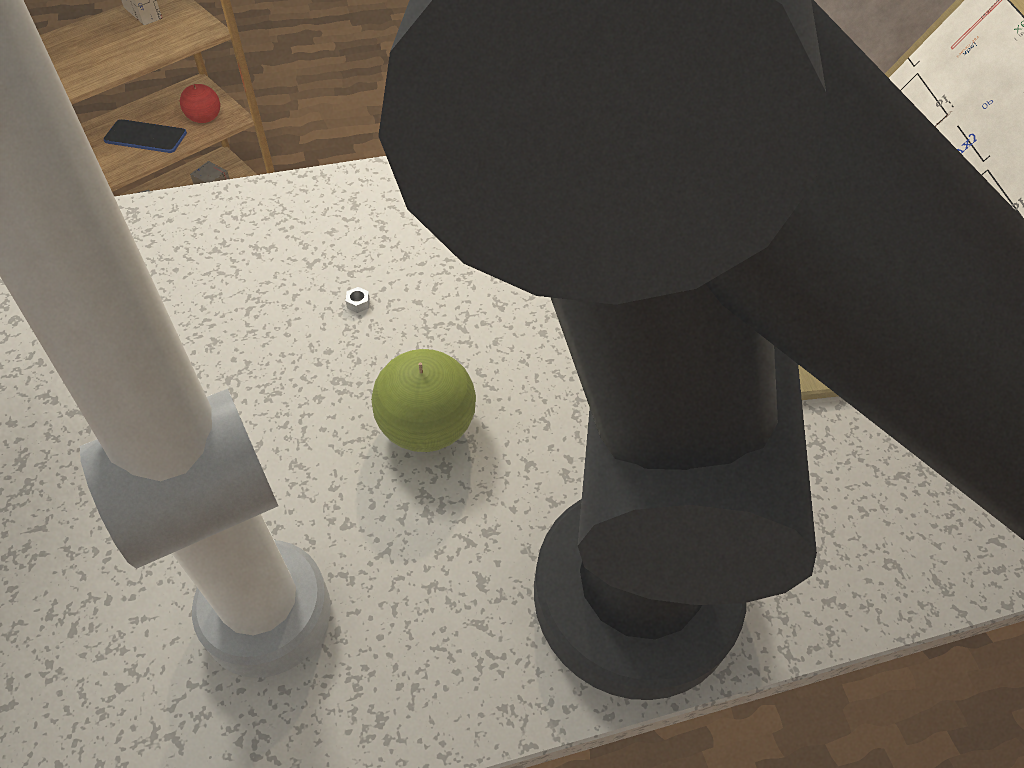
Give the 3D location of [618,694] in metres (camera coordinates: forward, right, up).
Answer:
(0.528, 0.069, -0.201)

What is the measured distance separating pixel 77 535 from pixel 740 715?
3.430 feet

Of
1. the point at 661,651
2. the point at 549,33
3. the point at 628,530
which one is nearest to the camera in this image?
the point at 549,33

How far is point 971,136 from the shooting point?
0.72 m

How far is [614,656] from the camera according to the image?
0.52 meters

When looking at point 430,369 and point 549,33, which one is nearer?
point 549,33

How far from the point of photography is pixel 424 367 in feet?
1.95

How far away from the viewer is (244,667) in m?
0.51

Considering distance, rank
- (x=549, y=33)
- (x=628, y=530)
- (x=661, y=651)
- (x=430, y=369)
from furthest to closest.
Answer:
(x=430, y=369), (x=661, y=651), (x=628, y=530), (x=549, y=33)

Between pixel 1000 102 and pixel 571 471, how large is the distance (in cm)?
49.4

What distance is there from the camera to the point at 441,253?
765 mm

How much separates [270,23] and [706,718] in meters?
2.15

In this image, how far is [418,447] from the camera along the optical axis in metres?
0.60

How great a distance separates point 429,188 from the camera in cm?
21.7

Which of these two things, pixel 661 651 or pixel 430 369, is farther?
pixel 430 369

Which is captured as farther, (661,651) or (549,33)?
(661,651)

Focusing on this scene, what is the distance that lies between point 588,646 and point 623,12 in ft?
1.40

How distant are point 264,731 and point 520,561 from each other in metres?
0.20

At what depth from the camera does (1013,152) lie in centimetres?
68.6

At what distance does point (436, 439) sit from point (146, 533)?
0.840 ft

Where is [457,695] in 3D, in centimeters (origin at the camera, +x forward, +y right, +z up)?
(53.2, -3.6, -20.4)

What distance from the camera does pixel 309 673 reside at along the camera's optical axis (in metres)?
0.54

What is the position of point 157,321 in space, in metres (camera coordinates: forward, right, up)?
(0.338, -0.147, 0.026)
